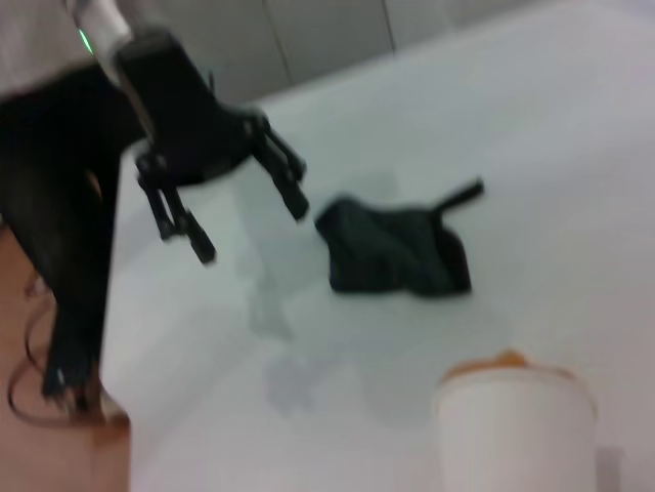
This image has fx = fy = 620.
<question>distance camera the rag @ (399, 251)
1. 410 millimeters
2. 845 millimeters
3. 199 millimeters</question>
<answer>1.</answer>
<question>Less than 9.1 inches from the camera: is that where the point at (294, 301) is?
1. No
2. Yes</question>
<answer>1.</answer>
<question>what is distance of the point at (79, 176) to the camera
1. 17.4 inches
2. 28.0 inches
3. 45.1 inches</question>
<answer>3.</answer>
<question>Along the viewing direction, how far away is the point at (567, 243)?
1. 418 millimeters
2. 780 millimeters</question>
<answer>1.</answer>
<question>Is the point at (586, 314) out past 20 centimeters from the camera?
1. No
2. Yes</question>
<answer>2.</answer>
